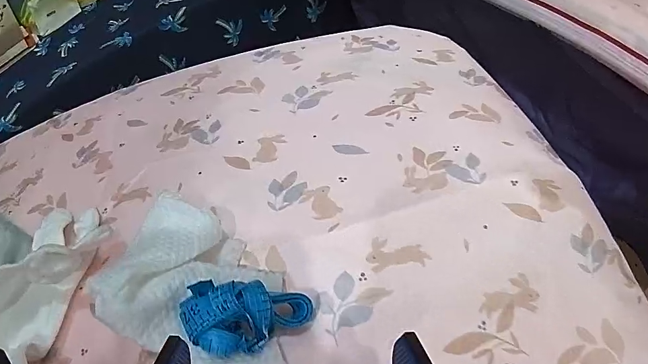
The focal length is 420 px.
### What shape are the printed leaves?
They are ovals with pointed ends.

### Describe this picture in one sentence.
A bundled blue tape measure rests on a crumpled white cloth, on a pale pink surface printed with rabbits and leaves, with two dark gripper tips at the bottom edge.

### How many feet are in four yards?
12 feet

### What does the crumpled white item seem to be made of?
Soft, textured fabric or paper

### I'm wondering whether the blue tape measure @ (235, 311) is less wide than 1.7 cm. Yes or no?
no

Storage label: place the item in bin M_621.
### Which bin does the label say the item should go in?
The item should go in bin M_621.

